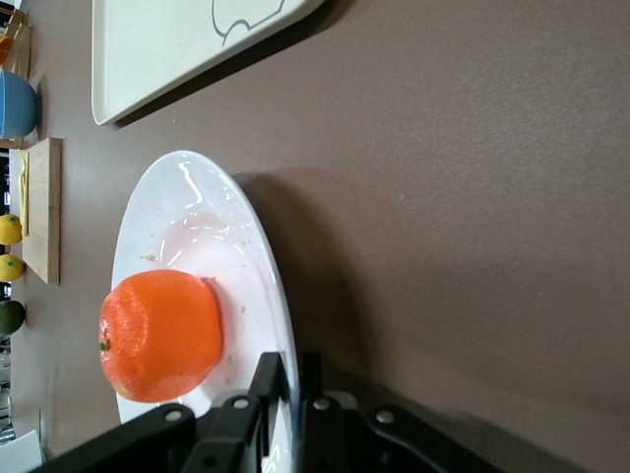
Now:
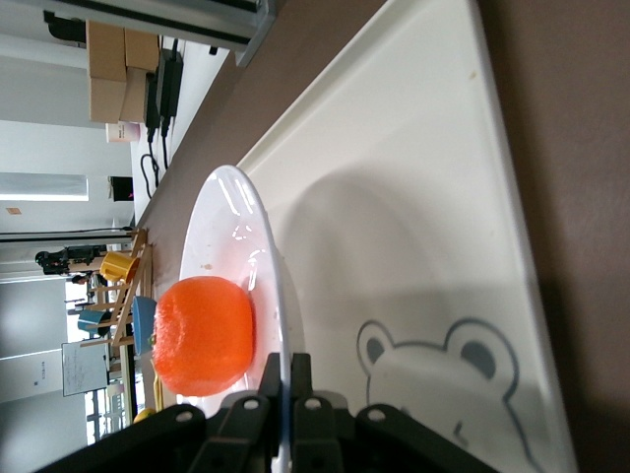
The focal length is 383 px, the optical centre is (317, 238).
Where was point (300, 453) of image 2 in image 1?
on the gripper
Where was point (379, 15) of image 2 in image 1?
out of view
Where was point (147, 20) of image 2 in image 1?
out of view
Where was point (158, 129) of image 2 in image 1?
out of view
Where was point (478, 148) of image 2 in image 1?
out of view
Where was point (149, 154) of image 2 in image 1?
out of view
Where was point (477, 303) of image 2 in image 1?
out of view
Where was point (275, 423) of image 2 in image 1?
on the gripper
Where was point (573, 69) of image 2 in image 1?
out of view
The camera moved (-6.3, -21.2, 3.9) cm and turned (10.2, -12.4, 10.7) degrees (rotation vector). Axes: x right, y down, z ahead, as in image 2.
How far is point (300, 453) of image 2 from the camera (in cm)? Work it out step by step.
Match in image 1: it moves with the camera, so can't triangulate
Depth ≈ 9.0 cm
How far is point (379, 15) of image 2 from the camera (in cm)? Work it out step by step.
Match in image 1: out of view, so can't triangulate
Depth ≈ 19.0 cm
